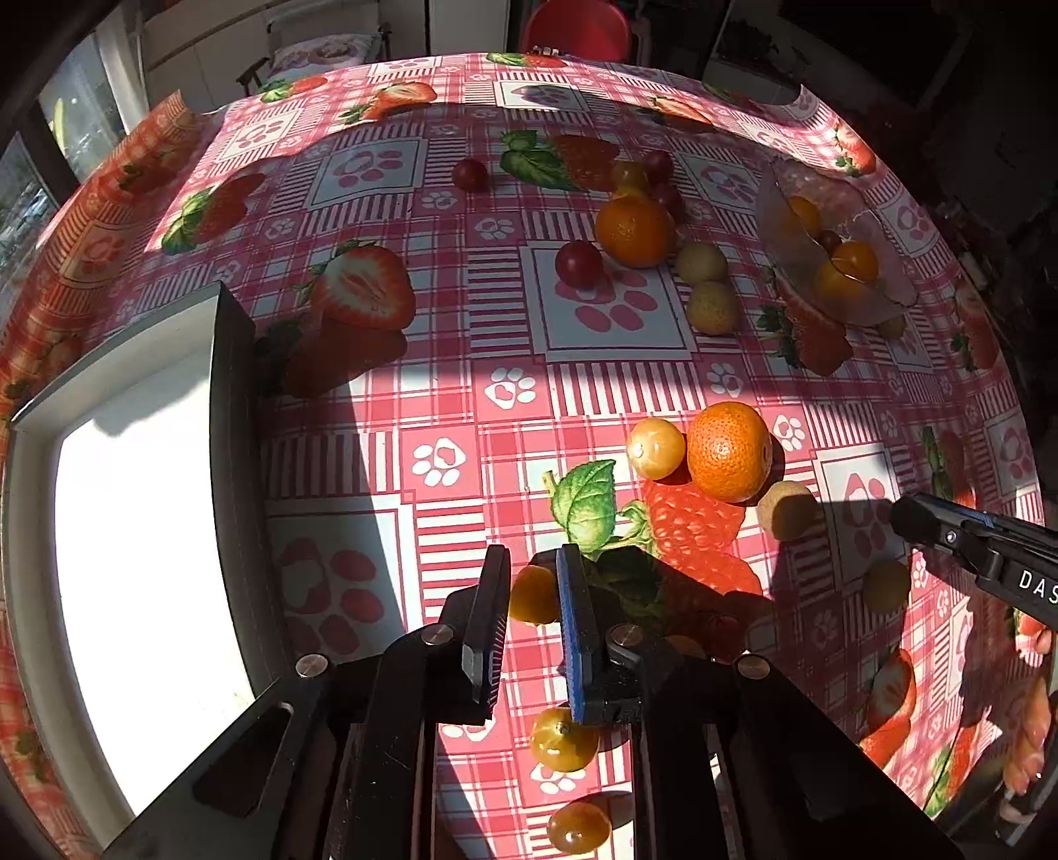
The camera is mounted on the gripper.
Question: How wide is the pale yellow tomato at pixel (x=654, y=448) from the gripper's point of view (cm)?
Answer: Around 2.1 centimetres across.

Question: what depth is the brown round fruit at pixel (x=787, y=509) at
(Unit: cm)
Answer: About 13.4 centimetres from the camera.

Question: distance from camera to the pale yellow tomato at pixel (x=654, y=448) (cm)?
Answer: It's about 13.7 centimetres away.

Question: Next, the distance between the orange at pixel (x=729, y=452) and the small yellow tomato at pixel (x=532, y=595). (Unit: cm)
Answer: The distance is about 7.9 centimetres.

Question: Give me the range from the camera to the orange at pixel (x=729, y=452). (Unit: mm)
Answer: 126 millimetres.

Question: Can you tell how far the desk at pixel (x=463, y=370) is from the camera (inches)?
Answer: It's roughly 6.3 inches from the lens.

